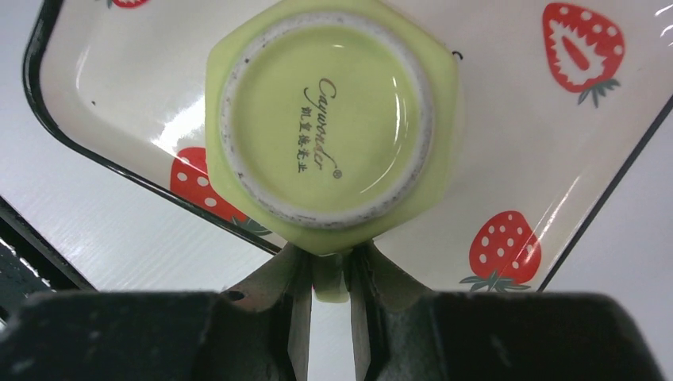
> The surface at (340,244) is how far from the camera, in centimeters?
Close to 8.6 cm.
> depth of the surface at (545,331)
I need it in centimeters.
Somewhere near 3.2 cm.
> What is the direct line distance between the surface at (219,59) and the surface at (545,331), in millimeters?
I get 80 mm.
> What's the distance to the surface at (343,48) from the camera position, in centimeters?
The camera is 7.4 cm from the surface at (343,48).
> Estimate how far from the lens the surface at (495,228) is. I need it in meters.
Around 0.231 m.
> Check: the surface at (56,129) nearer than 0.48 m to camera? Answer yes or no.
yes
